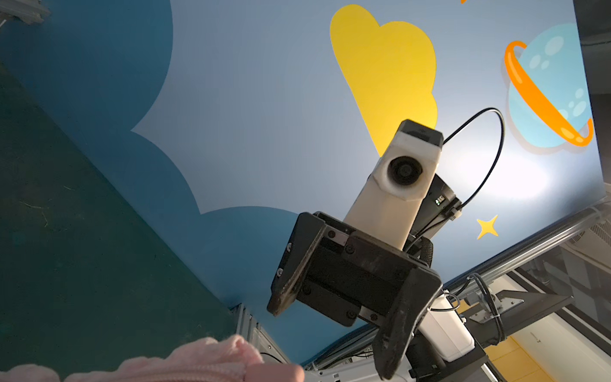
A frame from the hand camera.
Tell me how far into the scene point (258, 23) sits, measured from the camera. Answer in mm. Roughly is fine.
571mm
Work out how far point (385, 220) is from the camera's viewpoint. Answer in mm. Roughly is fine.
217mm
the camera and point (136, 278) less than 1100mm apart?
Yes
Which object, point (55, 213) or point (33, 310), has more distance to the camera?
Point (55, 213)
